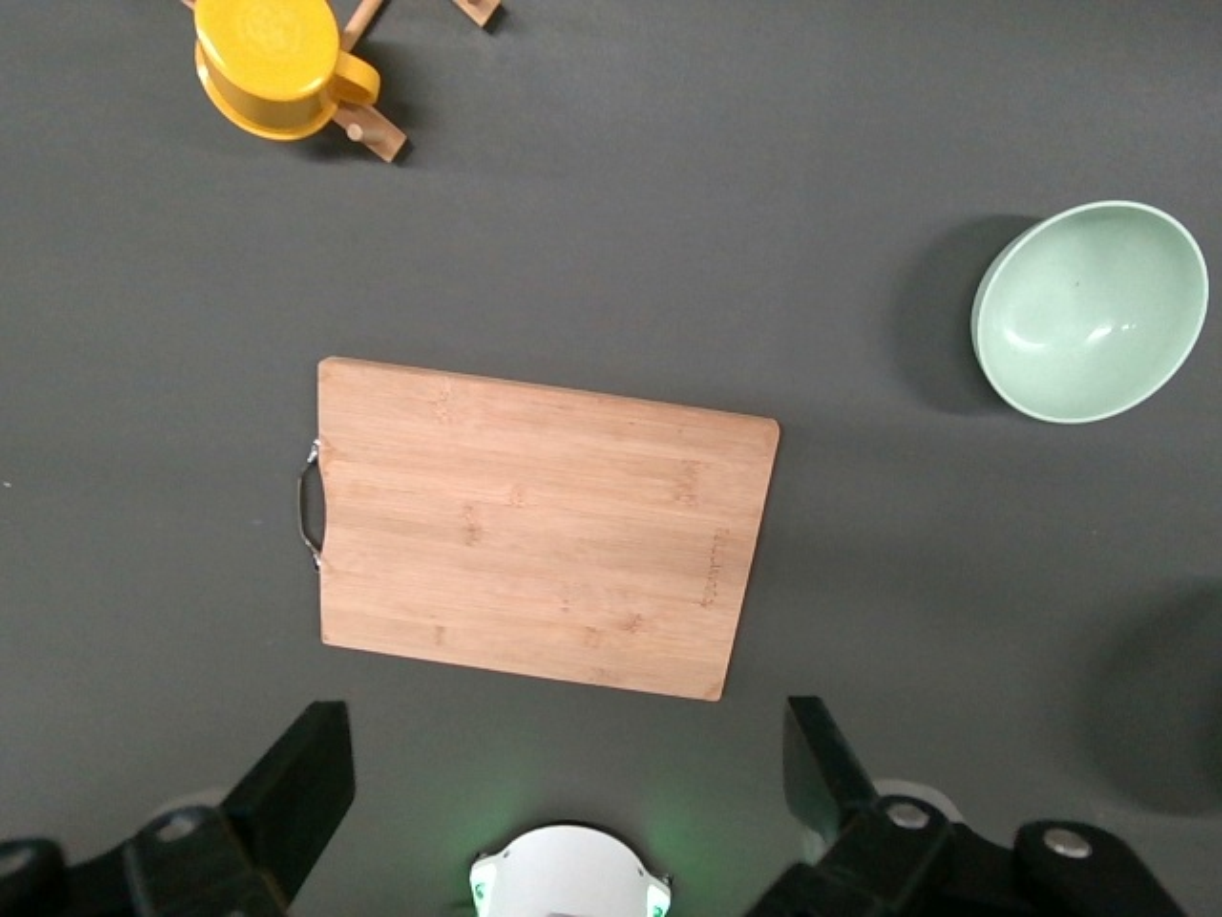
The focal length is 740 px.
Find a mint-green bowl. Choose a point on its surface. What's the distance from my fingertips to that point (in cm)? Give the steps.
Where the fingertips would meet: at (570, 746), depth ≈ 16.4 cm
Mint-green bowl: at (1089, 314), depth ≈ 48.8 cm
Ahead = object depth − fingertip depth = 48.8 − 16.4 = 32.4 cm
Right of the fingertips ≈ 32.5 cm
Down from the fingertips ≈ -16.4 cm
Straight-line distance = √(ahead² + right² + down²) = √(32.4² + 32.5² + (-16.4)²) = 48.7 cm
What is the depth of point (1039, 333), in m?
0.49
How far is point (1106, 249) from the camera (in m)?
0.47
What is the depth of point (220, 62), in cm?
36.6
